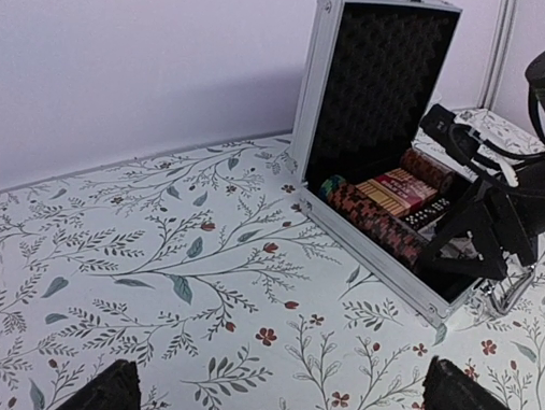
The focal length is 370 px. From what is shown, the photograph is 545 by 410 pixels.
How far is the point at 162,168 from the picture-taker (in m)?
0.483

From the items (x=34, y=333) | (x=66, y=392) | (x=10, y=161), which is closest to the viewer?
(x=66, y=392)

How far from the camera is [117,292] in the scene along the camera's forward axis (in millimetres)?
314

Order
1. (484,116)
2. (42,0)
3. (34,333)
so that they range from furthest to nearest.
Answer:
(484,116) > (42,0) > (34,333)

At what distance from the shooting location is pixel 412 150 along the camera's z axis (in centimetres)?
45.7

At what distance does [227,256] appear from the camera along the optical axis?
0.358 metres

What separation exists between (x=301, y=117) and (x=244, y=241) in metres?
0.139

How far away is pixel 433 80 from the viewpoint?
422mm

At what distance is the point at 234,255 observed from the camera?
359 mm

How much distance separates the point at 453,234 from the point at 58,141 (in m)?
0.506

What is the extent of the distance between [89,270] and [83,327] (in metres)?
0.070

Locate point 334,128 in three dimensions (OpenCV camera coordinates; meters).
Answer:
(0.067, -0.082, 0.386)

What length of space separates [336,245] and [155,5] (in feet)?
1.242

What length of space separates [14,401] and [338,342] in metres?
0.270

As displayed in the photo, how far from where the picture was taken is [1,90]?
1.265 ft

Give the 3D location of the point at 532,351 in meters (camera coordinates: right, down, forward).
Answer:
(0.238, 0.136, 0.260)

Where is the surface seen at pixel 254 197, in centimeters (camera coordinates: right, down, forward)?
(-2.2, -0.9, 43.8)

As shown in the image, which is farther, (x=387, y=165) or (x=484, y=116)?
(x=484, y=116)

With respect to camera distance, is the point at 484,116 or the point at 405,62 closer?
the point at 405,62

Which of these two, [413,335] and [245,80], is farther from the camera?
[245,80]

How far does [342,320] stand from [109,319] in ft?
0.665

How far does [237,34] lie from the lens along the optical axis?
0.489 metres

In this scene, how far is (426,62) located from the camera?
396mm
